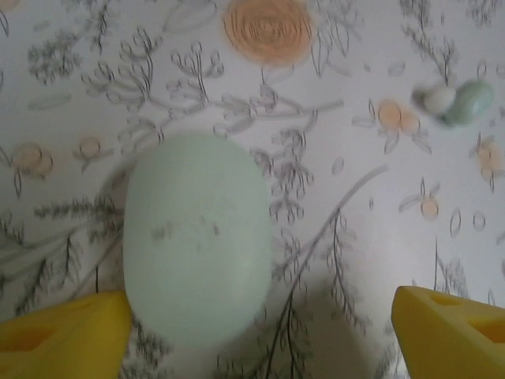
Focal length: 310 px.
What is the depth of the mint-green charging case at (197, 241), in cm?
8.7
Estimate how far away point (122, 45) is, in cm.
12.1
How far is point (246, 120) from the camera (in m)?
0.121
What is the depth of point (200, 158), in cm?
8.9
